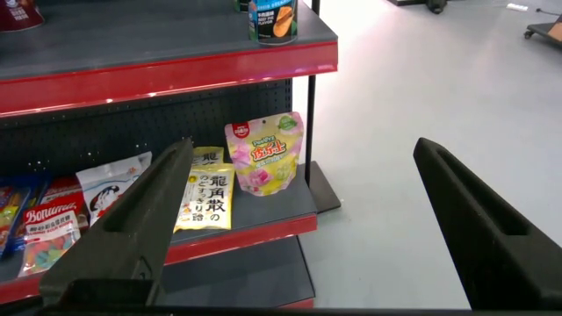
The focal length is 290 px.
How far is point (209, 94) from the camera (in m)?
0.750
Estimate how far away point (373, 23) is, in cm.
280.5
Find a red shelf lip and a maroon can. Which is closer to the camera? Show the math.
Red shelf lip: at (71, 90), depth ≈ 33.6 cm
Maroon can: at (20, 16), depth ≈ 43.3 cm
Compare the depths: 33.6 < 43.3
Closer: red shelf lip
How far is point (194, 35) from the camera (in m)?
0.400
